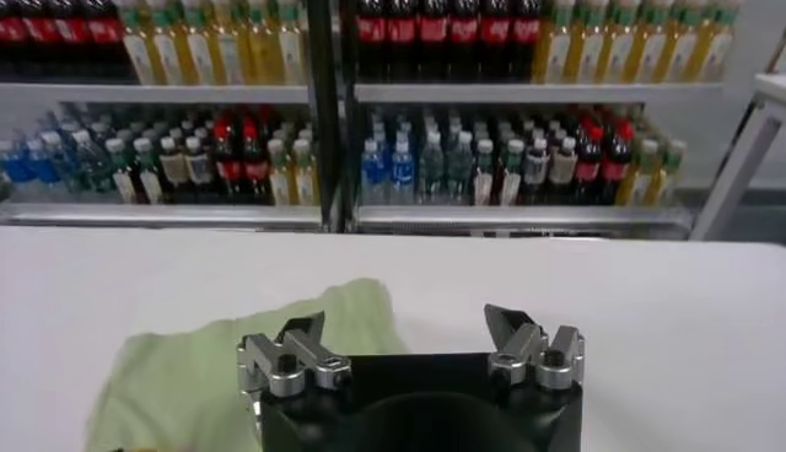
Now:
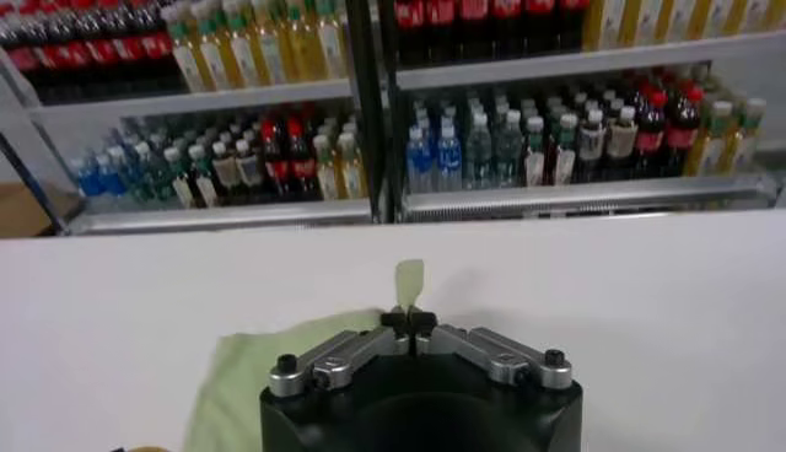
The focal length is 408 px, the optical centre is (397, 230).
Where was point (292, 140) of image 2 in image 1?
[246, 142]
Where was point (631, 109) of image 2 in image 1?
[573, 140]
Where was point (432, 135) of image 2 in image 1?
[387, 149]
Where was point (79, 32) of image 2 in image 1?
[17, 7]
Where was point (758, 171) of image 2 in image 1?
[678, 206]
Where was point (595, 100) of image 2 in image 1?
[541, 128]
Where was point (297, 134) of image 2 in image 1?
[252, 136]
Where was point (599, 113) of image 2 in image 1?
[544, 141]
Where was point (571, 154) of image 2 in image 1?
[517, 177]
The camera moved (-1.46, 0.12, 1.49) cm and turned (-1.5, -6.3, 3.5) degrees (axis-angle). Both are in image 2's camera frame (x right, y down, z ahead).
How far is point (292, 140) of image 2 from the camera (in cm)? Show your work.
Same point in image 1: (246, 142)
Lens distortion: small
Corrected for the turn = (246, 142) rotated by (1.5, 6.3, -3.5) degrees = (289, 142)
Shift in x = 289 - 292 = -3 px, too small to triangulate
Estimated depth: about 107.6 cm
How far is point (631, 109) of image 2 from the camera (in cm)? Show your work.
Same point in image 1: (573, 140)
Lens distortion: small
Corrected for the turn = (573, 140) rotated by (1.5, 6.3, -3.5) degrees = (624, 111)
Shift in x = 624 - 631 = -7 px, too small to triangulate
Estimated depth: about 97.5 cm
